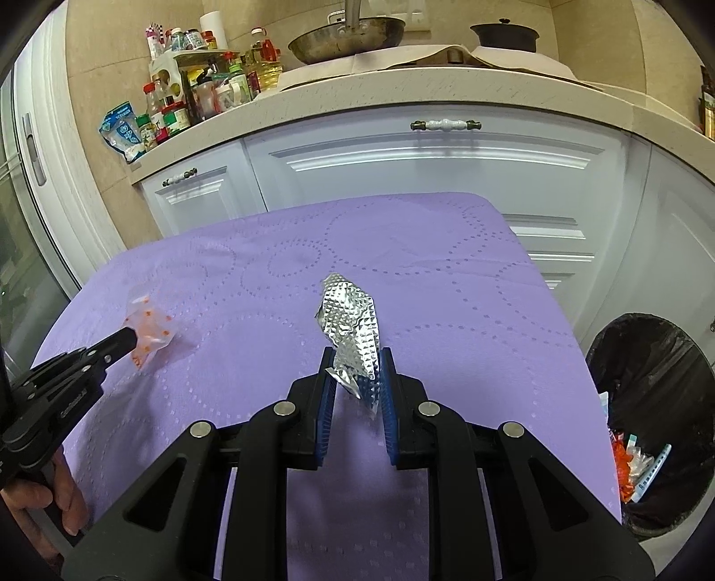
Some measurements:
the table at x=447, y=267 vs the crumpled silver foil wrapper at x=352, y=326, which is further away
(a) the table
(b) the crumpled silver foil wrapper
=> a
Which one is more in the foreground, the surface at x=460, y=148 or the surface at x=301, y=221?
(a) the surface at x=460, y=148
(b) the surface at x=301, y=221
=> b
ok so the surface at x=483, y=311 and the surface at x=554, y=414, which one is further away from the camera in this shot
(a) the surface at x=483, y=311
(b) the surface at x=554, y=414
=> a
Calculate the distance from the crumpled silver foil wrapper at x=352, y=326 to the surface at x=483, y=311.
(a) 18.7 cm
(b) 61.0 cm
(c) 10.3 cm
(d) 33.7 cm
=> c
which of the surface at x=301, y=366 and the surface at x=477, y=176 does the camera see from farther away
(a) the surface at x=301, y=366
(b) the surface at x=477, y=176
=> b
